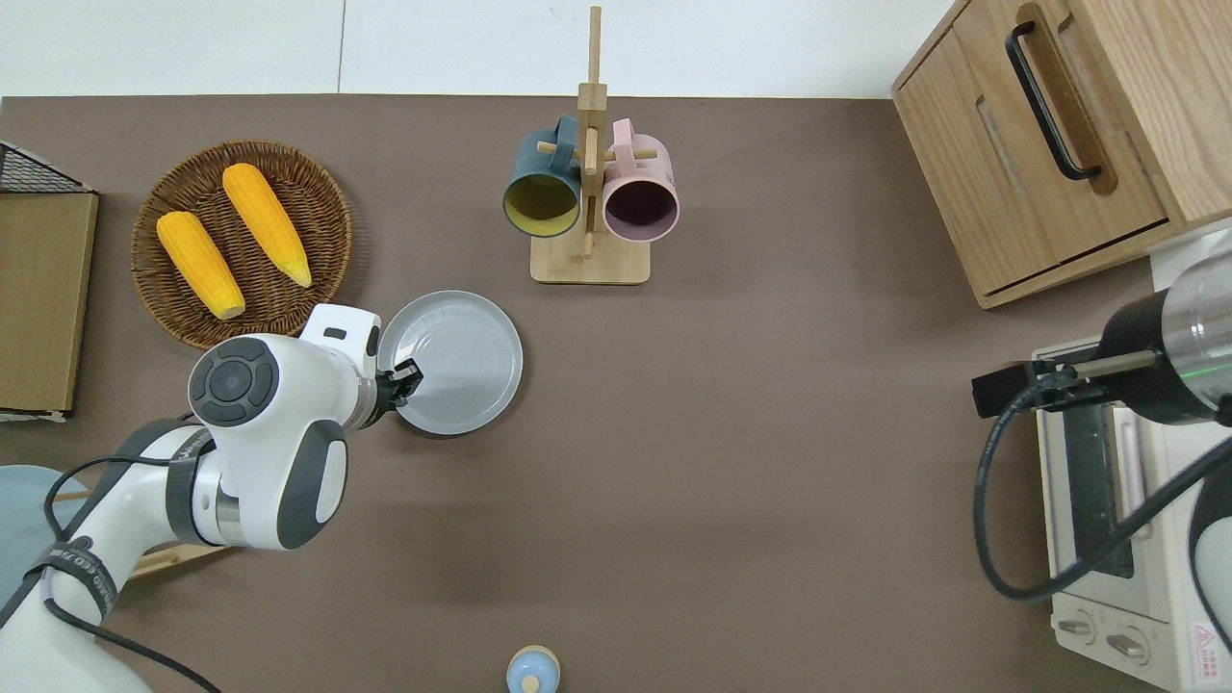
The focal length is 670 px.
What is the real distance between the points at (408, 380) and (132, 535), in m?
0.310
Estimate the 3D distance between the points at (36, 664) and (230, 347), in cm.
22.5
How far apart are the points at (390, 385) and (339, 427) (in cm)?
15.3
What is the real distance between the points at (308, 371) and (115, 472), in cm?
16.6
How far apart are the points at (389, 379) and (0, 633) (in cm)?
37.6
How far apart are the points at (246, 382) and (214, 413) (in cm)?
3.1
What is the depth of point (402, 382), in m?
0.807
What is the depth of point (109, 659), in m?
0.408
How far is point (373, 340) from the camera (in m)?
0.671
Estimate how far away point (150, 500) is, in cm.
52.4
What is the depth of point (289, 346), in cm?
53.4
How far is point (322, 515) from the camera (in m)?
0.561
